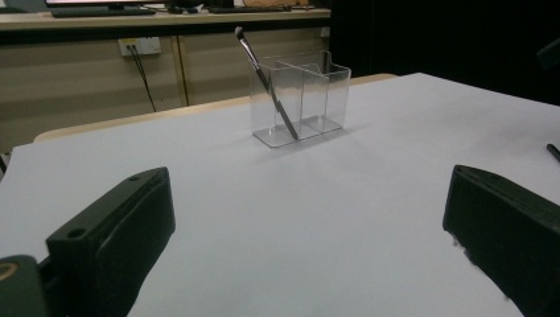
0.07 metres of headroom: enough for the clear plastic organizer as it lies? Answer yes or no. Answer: No
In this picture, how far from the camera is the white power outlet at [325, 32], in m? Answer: Somewhere near 1.788 metres.
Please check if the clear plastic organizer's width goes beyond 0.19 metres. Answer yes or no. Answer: No
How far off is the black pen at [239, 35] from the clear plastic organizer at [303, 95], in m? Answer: 0.104 metres or so.
